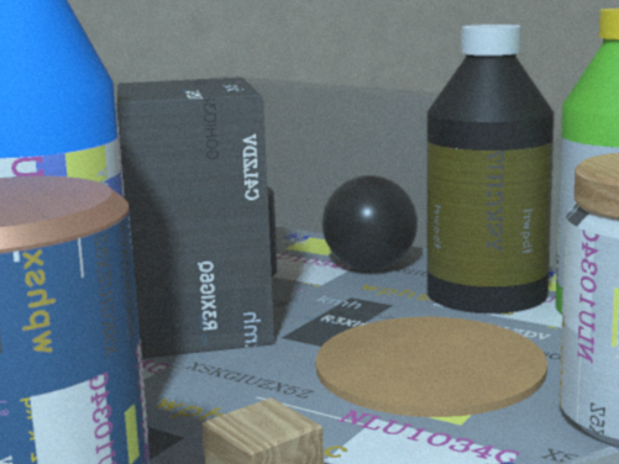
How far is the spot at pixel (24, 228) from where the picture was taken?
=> roughly 224 mm
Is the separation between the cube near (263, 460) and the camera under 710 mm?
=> yes
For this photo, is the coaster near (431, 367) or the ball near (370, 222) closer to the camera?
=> the coaster
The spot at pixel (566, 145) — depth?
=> roughly 473 mm
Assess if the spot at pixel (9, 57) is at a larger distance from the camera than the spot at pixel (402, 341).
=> no
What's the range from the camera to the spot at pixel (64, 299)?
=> roughly 230 mm
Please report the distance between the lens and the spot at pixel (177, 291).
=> roughly 454 mm
